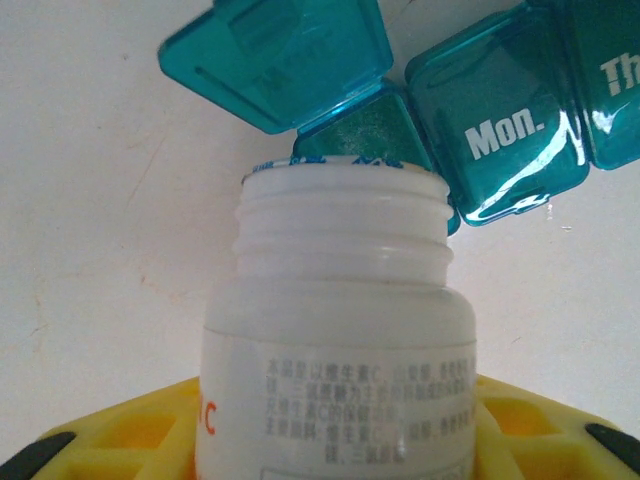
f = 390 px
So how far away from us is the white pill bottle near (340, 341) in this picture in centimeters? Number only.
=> 5.8
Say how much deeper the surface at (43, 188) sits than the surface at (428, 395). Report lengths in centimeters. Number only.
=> 5.7
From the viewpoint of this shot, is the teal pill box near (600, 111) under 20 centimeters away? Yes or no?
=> yes
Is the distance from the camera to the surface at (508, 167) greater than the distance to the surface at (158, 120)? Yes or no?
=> no
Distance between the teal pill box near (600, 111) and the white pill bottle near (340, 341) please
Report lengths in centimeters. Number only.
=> 6.9
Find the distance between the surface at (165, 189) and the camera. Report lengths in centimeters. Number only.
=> 11.6
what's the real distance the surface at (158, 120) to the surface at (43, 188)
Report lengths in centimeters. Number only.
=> 4.5
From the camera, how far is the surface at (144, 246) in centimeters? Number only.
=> 12.7
